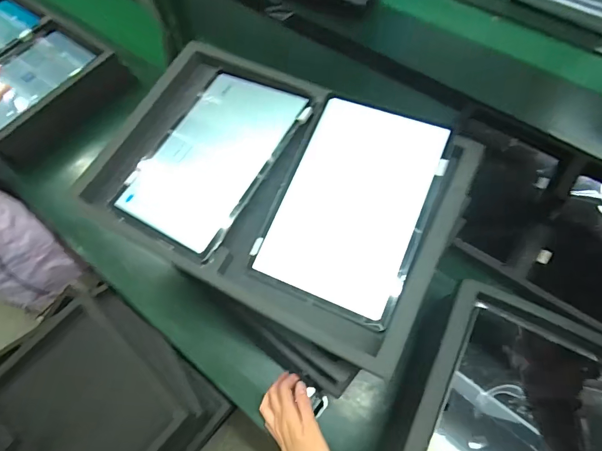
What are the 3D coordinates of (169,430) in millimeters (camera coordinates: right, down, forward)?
(-190, 294, 517)

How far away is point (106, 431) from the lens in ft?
1.870

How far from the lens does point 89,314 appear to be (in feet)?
2.077

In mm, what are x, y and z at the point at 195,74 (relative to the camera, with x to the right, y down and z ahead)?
(-159, -226, 543)

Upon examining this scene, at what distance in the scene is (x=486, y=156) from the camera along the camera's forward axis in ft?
2.375

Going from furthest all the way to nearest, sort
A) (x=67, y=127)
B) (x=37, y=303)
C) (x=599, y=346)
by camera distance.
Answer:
(x=37, y=303), (x=67, y=127), (x=599, y=346)

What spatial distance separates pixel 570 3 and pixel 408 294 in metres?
1.048

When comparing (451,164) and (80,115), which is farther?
(80,115)

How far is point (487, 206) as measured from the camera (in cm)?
69.8

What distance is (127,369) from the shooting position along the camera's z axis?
2.010 feet

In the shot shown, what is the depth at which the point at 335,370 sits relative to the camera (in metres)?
0.409

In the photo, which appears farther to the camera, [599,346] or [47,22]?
[47,22]

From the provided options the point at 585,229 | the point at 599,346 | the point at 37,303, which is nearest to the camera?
the point at 599,346

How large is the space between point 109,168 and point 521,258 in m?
0.623

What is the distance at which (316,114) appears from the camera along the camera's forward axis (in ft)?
1.545

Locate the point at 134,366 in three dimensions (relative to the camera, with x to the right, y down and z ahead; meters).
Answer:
(-0.286, 0.243, 0.615)

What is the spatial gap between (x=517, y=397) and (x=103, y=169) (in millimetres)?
647

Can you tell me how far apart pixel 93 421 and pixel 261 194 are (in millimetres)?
474

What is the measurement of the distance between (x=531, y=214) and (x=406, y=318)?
1.465 ft

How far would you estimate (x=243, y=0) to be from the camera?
3.082 feet

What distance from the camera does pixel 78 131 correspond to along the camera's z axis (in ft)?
2.564

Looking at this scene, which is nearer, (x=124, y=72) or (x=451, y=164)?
(x=451, y=164)

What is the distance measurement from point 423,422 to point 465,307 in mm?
135
